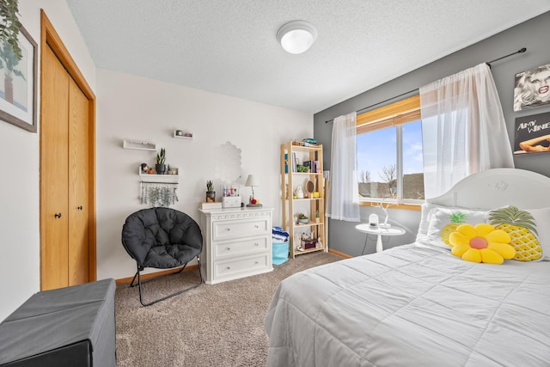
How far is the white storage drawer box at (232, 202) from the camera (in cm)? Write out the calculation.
Opposite edges: (221, 202), (241, 201)
Physical span ≈ 27.7 cm
Apparent span = √((241 - 221)² + (202 - 201)²) = 20 px
Focal length ≈ 210 px
Distance = focal length · physical span / apparent span = 210 · 27.7 / 20 = 290.9 cm
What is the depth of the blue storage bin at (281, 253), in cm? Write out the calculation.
Opposite edges: (279, 241), (279, 264)
Physical span ≈ 34.2 cm
Apparent span = 264 - 241 = 23 px
Distance = focal length · physical span / apparent span = 210 · 34.2 / 23 = 312.3 cm
